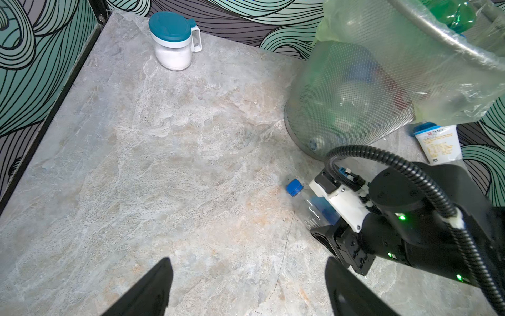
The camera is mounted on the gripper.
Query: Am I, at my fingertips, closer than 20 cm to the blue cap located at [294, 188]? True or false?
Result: false
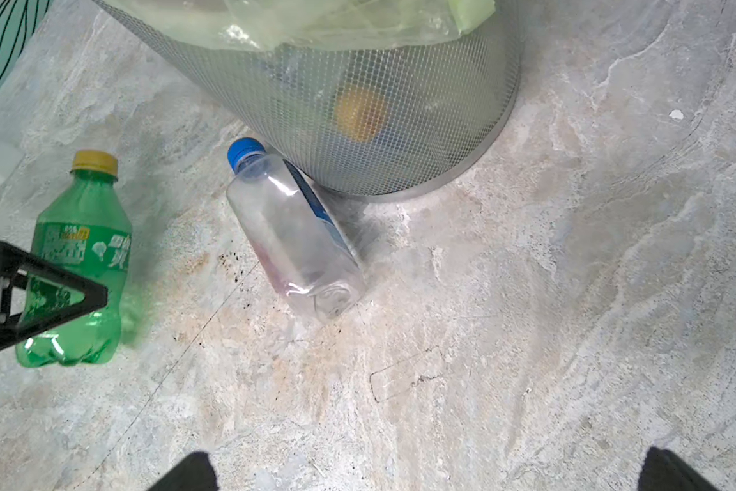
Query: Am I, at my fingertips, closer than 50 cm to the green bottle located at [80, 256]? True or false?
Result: true
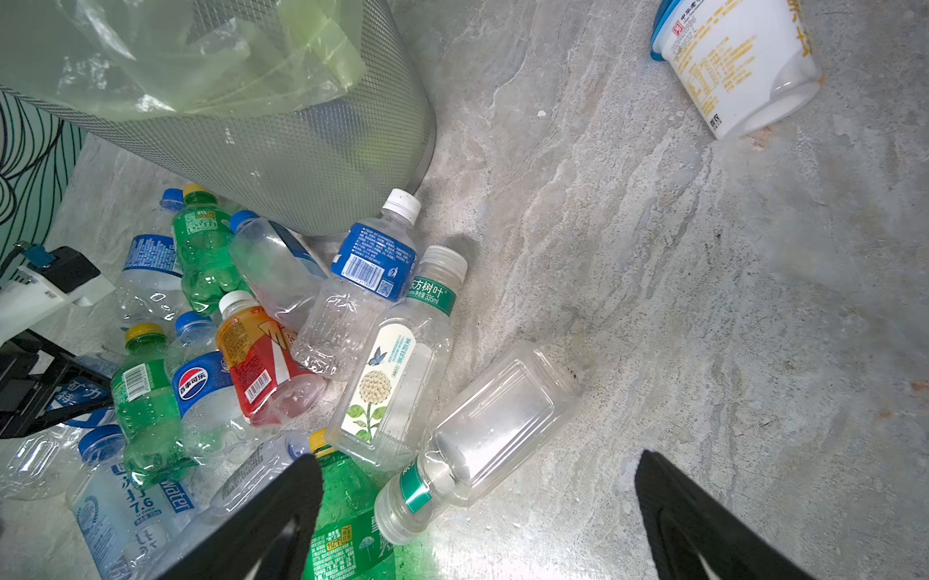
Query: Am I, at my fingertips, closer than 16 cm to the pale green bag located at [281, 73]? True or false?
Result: false
